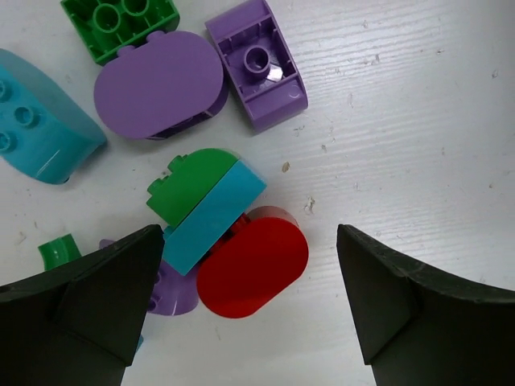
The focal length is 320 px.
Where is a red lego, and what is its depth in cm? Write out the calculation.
Pixel: (256, 269)
Opposite edges: (205, 304), (299, 229)
Span in pixels = √((299 − 205)² + (304 − 229)²) = 120 px
Physical span ≈ 6.3 cm
Distance from the camera = focal length × physical span ÷ span in pixels = 320 × 6.3 ÷ 120 = 16.8 cm
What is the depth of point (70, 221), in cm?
18.7
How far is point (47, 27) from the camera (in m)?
0.170
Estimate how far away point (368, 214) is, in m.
0.188
